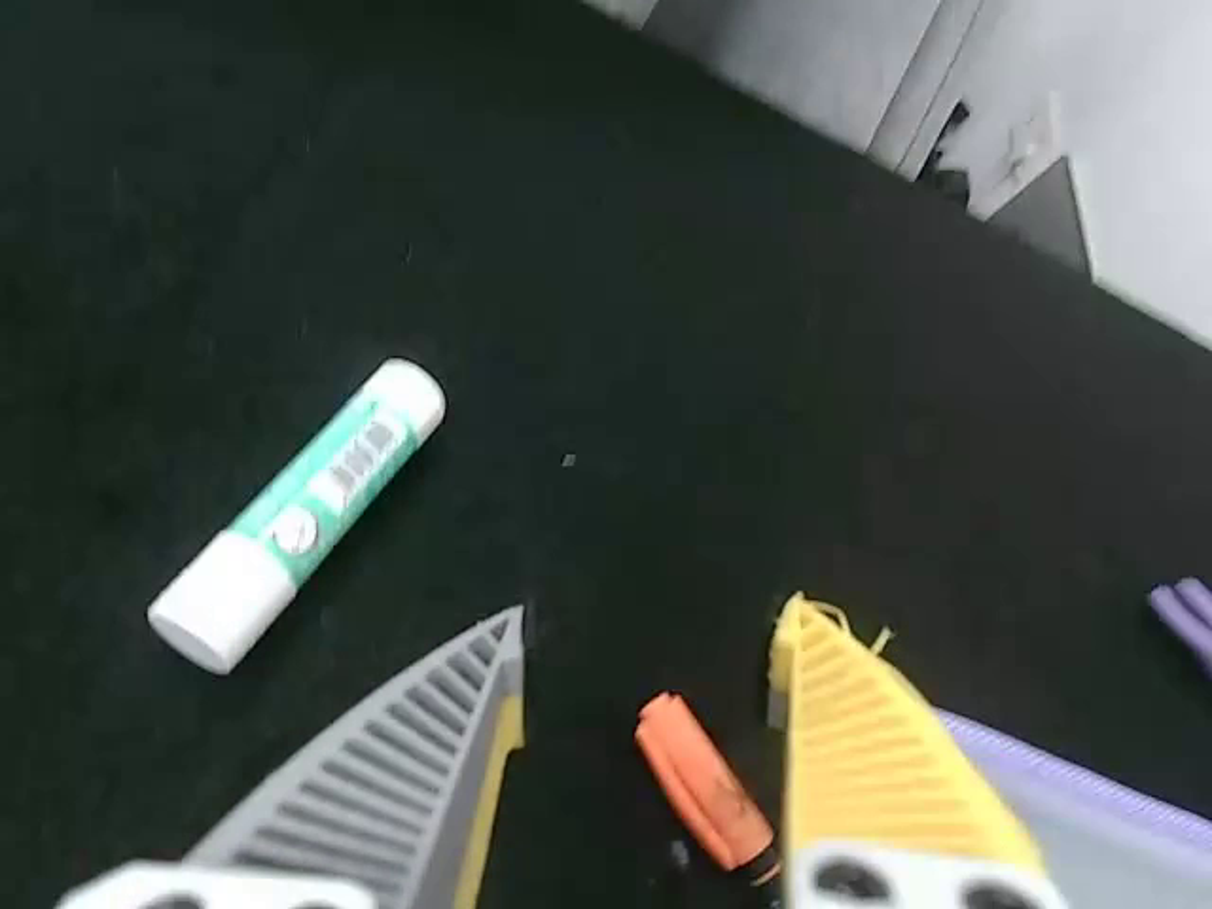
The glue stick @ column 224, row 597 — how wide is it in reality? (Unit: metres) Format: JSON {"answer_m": 0.021}
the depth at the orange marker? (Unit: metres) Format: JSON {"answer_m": 0.209}
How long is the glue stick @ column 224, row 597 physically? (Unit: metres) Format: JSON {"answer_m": 0.089}
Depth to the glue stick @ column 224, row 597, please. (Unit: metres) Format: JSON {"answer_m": 0.186}
